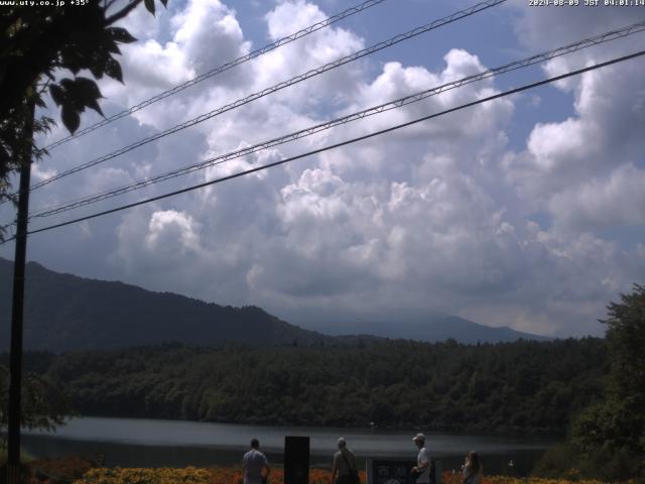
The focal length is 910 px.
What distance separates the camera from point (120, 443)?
196ft

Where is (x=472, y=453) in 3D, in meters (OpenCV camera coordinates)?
(2.66, 3.75, 16.23)

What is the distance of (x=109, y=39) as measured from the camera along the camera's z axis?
4.90 metres

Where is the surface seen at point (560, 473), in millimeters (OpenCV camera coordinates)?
(8645, 8389, 33156)

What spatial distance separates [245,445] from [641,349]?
31380 millimetres

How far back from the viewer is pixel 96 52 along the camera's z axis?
16.2 ft

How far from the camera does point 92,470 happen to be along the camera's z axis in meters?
21.1

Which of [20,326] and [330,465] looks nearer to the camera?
[20,326]

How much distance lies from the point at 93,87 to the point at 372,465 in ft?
42.4

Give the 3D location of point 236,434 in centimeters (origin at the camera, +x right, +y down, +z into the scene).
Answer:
(-727, 1620, 7712)

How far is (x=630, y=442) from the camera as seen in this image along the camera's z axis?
33656mm

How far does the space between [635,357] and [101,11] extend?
32.7 meters

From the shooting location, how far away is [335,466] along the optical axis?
635 inches

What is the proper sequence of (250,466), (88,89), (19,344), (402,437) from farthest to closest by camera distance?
(402,437) → (19,344) → (250,466) → (88,89)

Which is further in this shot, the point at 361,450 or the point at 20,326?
the point at 361,450

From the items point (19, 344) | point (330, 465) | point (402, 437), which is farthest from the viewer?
point (402, 437)

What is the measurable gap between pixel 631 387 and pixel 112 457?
24.5m

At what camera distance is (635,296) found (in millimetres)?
36250

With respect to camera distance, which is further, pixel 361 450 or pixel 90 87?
pixel 361 450

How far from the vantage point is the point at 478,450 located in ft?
180

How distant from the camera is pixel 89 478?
2064 centimetres

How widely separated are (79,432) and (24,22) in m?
78.0

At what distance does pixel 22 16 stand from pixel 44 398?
20719mm
